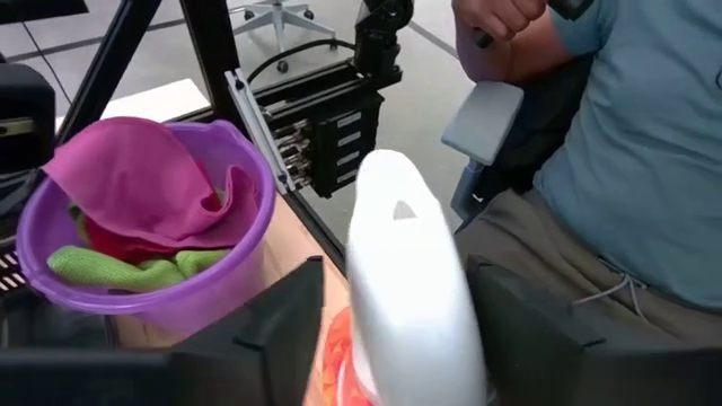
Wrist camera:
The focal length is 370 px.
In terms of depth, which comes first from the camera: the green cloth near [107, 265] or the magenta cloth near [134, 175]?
Pretty sure it's the green cloth.
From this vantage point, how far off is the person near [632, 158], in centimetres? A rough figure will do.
Somewhere near 54 cm.
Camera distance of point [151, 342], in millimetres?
Its depth is about 322 mm.
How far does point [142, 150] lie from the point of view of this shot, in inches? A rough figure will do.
The camera is 11 in from point [142, 150].
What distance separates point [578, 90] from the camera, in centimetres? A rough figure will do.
Approximately 69 cm.
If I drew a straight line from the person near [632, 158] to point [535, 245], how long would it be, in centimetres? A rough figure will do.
19 cm or so.
